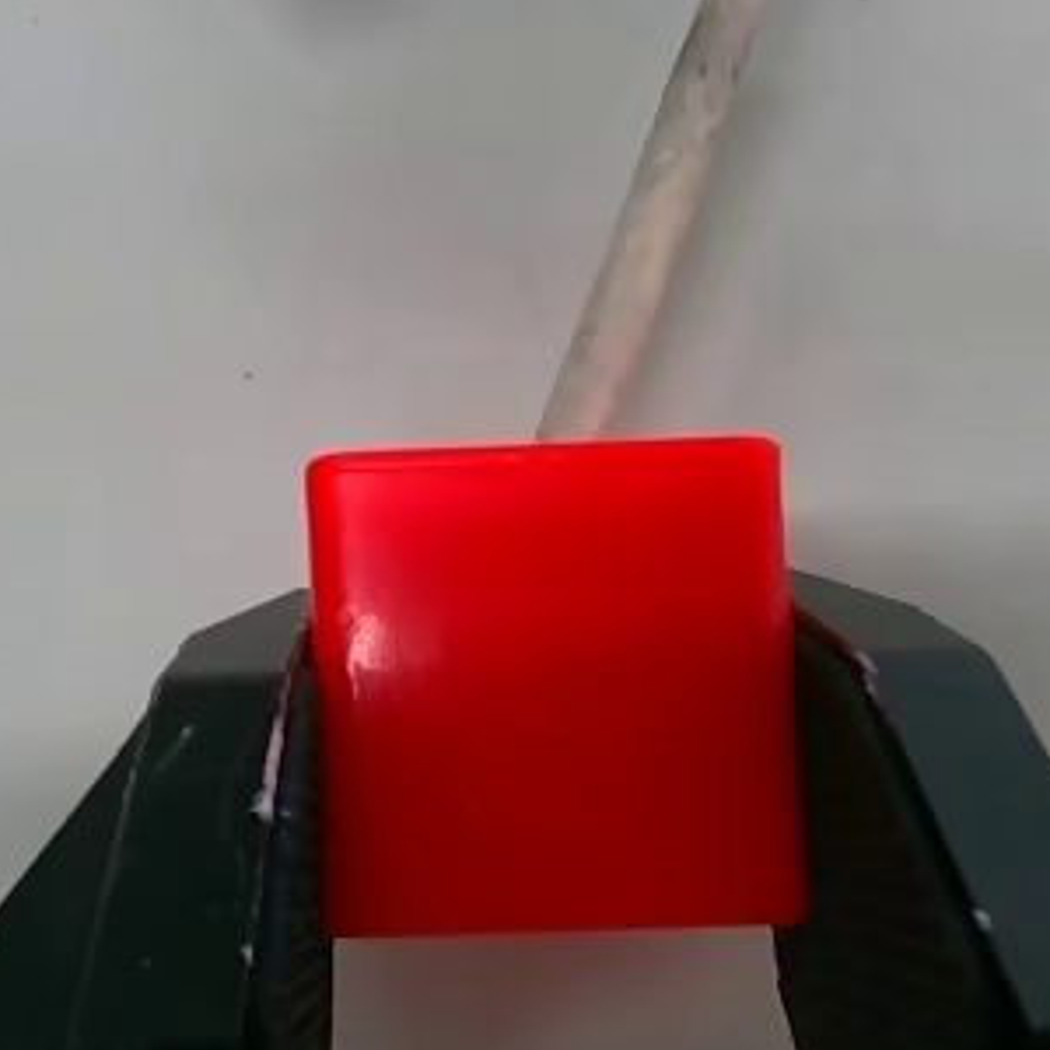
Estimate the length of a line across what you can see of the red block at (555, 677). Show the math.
Physical size ~ 2.9 cm
Edges: (546, 446), (565, 929)
Size in pixels = sqrt((565 - 546)**2 + (929 - 446)**2) = 483 px
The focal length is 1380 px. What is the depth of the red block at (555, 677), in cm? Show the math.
Distance = focal length * physical size / size in pixels = 1380 * 2.9 / 483 = 8.3 cm
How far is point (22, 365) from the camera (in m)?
0.115
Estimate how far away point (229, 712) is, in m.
0.076
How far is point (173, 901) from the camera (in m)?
0.064
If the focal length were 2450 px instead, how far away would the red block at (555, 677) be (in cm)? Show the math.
Distance = focal length * physical size / size in pixels = 2450 * 2.9 / 483 = 14.7 cm
